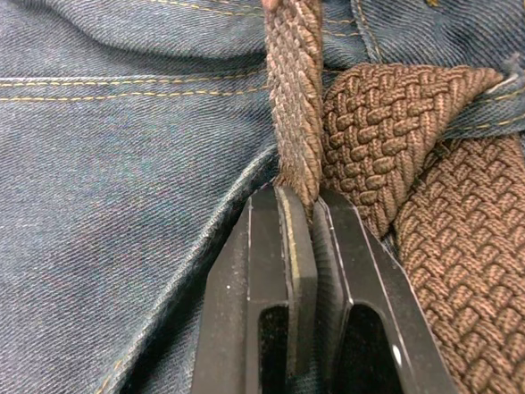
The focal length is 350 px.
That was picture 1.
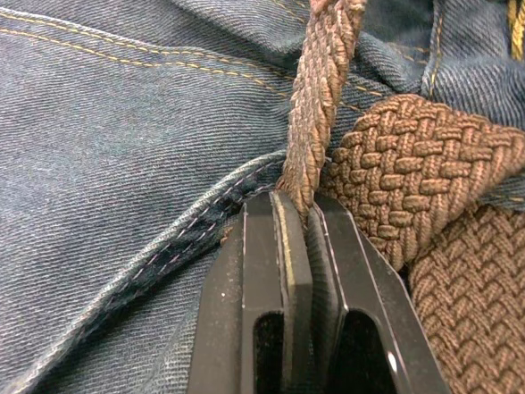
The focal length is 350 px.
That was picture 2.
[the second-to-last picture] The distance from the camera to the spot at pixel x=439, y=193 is 86 mm.
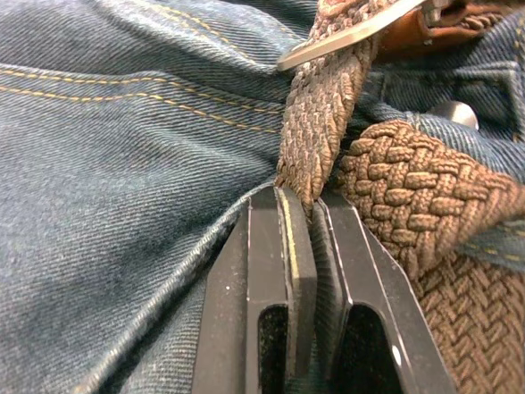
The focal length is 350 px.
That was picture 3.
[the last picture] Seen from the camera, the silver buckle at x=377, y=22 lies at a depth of 73 mm.
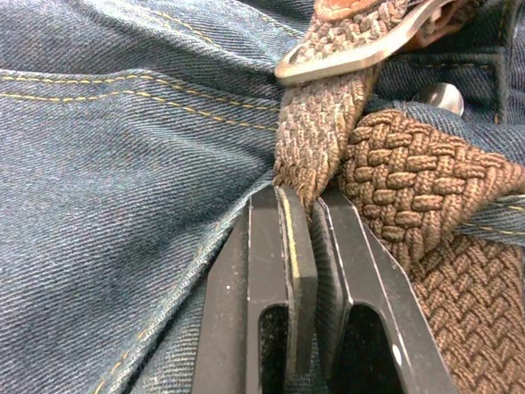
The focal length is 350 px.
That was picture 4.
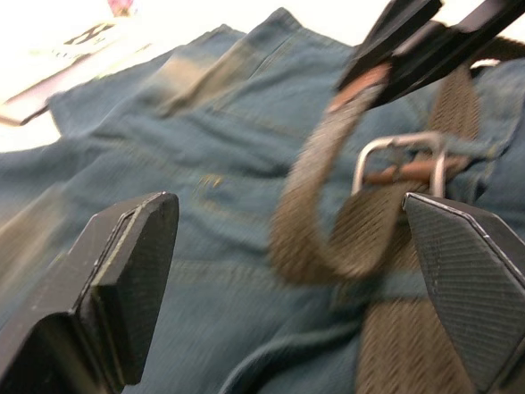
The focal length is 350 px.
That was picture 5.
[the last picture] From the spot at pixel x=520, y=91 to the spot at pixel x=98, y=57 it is 527 mm.
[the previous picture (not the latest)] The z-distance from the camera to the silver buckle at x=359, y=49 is 80 mm.
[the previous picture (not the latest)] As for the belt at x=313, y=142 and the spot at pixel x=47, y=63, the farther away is the spot at pixel x=47, y=63.
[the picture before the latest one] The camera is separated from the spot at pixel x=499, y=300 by 75 mm.
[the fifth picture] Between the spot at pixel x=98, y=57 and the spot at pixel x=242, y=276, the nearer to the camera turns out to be the spot at pixel x=242, y=276.
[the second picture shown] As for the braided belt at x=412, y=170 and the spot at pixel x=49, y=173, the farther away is the spot at pixel x=49, y=173.
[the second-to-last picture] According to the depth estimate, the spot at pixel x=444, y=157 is 75 mm from the camera.
